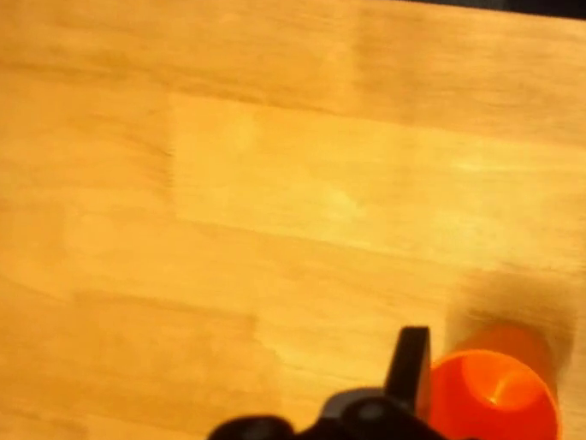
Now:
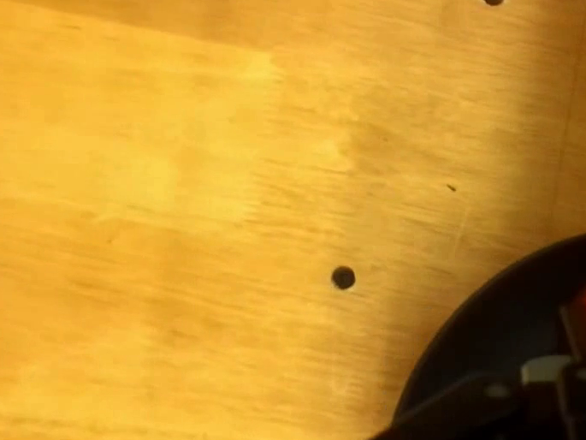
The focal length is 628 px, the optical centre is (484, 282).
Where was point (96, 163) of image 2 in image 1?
[480, 235]
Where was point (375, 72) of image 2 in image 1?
out of view
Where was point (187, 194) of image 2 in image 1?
[540, 255]
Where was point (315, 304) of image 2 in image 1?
out of view
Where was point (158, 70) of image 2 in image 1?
[517, 169]
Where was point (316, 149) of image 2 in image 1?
out of view
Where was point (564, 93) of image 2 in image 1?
out of view
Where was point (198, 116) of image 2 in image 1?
[546, 201]
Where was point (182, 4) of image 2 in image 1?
[531, 119]
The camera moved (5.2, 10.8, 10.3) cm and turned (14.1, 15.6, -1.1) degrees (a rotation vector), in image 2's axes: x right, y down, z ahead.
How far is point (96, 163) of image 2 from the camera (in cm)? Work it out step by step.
In image 1: (480, 235)
Lens distortion: small
Without the rotation = (480, 235) rotated by (-14.1, -15.6, 1.1) degrees = (302, 391)
Parallax in y = 391 - 163 = 228 px
Pixels from centre = 391 - 282 = 109 px
Depth = (focal length * move down - pixels from centre * move ahead) / parallax = (628 * 10.8 - 109 * 10.3) / 228 = (6782.4 - 1122.7) / 228 = 5659.7 / 228 = 24.8 cm
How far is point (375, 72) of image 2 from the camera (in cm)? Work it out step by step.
In image 1: out of view, so can't triangulate
Depth by eye ~ 25.7 cm
